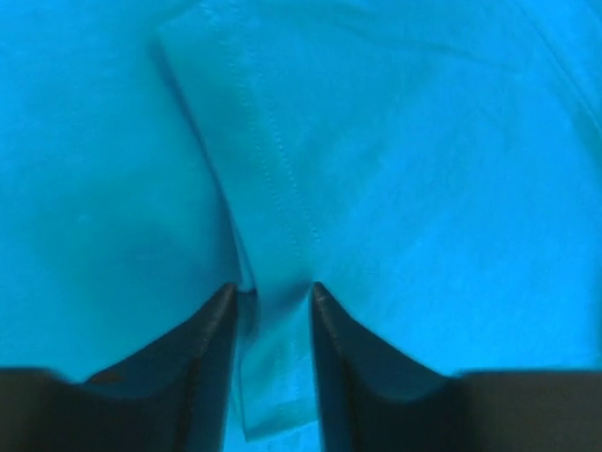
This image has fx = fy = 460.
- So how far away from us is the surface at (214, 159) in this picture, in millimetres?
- 144mm
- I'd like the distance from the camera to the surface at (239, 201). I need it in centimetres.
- 14.9cm
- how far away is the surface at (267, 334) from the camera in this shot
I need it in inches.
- 6.6in
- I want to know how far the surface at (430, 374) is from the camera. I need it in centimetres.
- 7.6cm
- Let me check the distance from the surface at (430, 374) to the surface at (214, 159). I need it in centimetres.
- 9.5cm
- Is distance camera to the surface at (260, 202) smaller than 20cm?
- Yep
